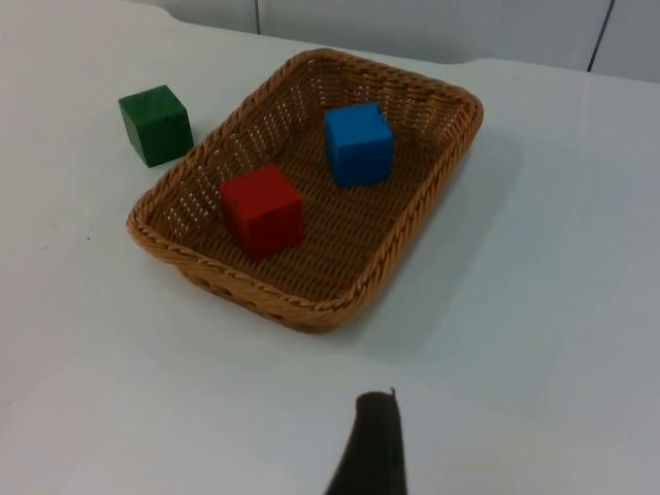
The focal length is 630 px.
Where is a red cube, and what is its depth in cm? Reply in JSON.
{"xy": [263, 209], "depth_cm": 47.5}
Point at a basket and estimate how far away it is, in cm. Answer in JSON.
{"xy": [259, 298], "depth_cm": 42.4}
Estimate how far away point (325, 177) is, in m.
0.576
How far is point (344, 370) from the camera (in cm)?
45.3
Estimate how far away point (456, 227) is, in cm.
55.0
